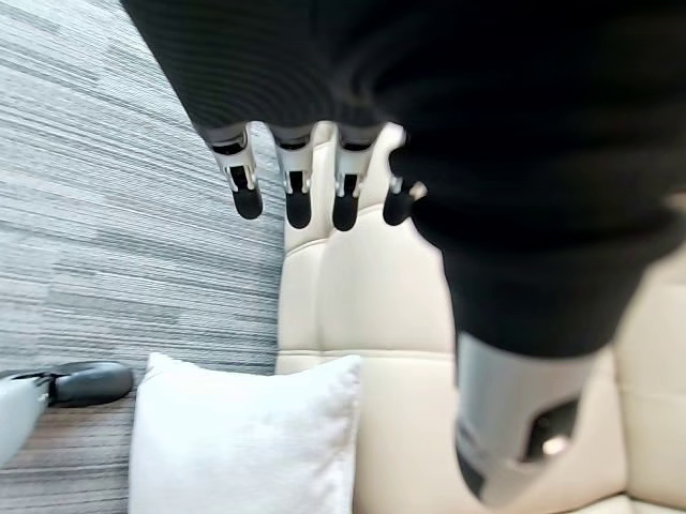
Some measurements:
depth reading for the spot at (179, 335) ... 58.0 cm.
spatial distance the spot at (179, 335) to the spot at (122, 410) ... 13.3 cm.
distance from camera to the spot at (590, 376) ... 5.9 cm.
